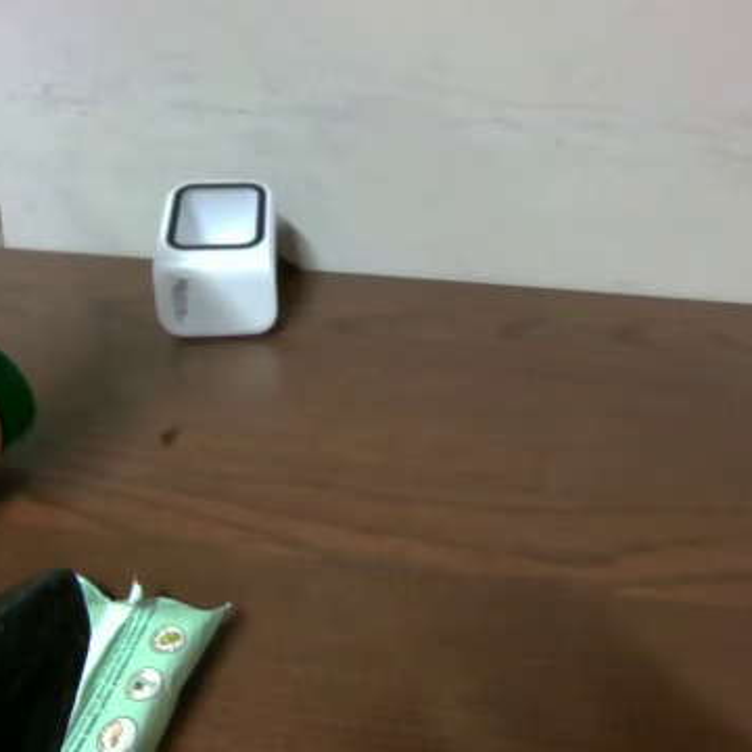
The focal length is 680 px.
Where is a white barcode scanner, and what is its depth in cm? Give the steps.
Location: (216, 262)
Edges: (155, 259), (276, 259)
Span in the image = 276 - 155 = 121 px
Physical span ≈ 8.7 cm
Distance from the camera = focal length × physical span / span in the image = 680 × 8.7 / 121 = 48.9 cm
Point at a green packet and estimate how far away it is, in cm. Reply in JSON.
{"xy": [151, 638], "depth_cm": 25.4}
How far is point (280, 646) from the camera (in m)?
0.28
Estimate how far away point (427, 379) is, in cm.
47.1
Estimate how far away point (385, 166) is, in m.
0.58
